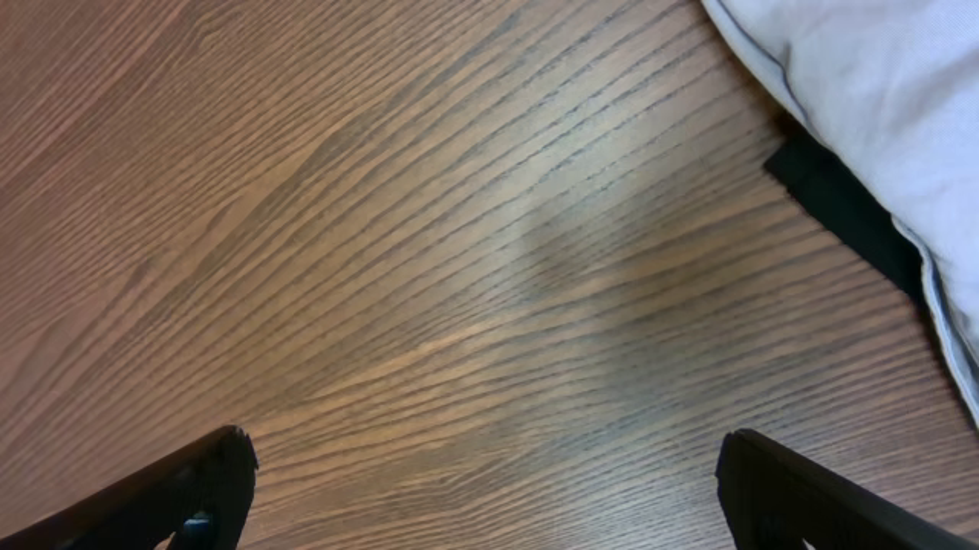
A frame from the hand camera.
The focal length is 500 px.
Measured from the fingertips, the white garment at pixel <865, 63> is 16.8 centimetres away.
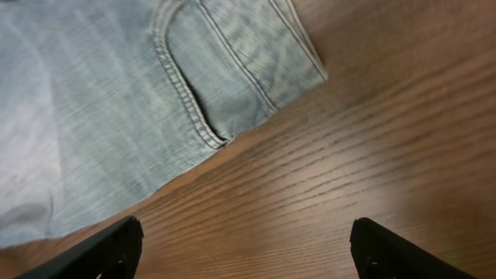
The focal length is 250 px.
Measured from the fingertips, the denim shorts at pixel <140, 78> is 15.8 centimetres away.
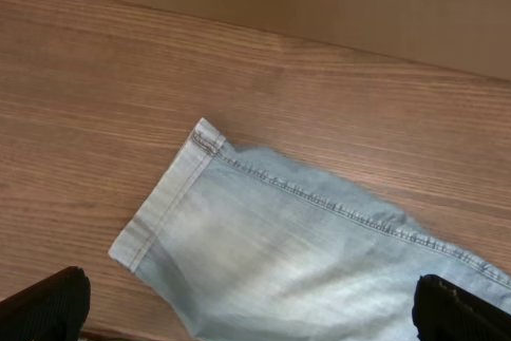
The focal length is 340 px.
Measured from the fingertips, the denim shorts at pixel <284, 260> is 29.9 centimetres away.
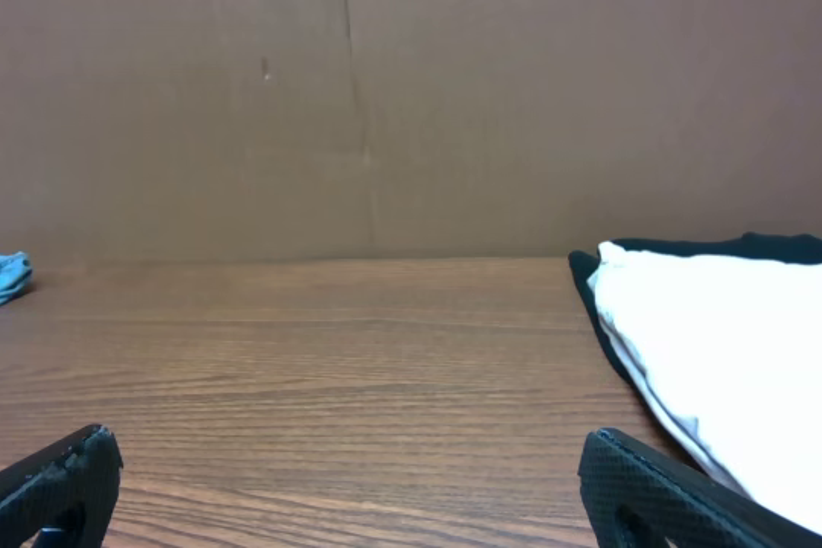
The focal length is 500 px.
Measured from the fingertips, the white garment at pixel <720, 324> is 40.4 centimetres away.
